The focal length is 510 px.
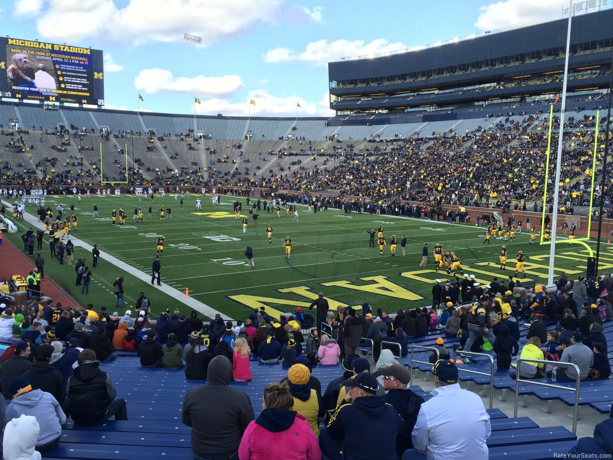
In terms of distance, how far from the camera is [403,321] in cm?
1248

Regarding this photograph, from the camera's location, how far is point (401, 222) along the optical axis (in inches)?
1636

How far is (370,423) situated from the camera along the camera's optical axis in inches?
146

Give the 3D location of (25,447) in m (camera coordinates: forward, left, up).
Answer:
(3.86, 2.13, -1.65)

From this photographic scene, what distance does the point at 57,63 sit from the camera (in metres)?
73.6

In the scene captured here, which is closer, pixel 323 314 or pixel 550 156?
pixel 323 314

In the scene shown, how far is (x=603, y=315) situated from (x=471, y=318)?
4.57m

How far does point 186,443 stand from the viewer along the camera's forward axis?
5.14 meters

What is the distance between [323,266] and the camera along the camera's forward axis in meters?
24.6

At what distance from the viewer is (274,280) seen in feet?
72.0

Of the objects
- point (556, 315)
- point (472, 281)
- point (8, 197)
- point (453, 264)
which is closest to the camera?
point (556, 315)

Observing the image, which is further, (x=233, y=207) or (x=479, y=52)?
(x=479, y=52)

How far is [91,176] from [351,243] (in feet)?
178

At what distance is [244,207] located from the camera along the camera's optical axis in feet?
168

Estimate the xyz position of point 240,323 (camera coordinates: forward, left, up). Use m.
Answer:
(13.24, 1.73, -2.44)

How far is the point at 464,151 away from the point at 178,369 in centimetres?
5586

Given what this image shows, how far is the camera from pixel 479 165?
53848 millimetres

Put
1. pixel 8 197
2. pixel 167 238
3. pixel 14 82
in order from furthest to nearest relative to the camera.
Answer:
pixel 14 82, pixel 8 197, pixel 167 238

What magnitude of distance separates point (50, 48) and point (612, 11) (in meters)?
73.2

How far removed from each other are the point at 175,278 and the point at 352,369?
57.6ft

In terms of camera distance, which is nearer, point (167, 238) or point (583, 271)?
point (583, 271)

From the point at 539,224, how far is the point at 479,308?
30.4 meters

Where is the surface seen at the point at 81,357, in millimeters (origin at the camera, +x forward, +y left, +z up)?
(5577, 2472, -1396)
